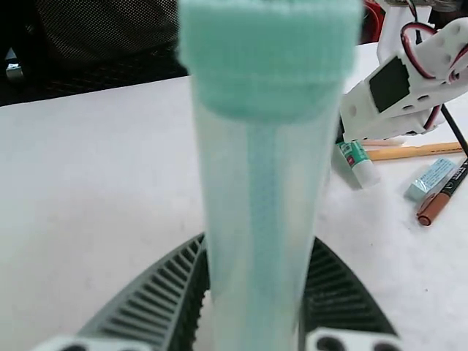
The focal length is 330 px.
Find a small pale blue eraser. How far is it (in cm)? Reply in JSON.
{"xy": [442, 167], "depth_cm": 28.9}
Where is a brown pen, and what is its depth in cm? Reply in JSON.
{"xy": [431, 208], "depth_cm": 26.3}
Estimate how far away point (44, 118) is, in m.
0.396
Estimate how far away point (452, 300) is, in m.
0.227
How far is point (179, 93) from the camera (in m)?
0.401
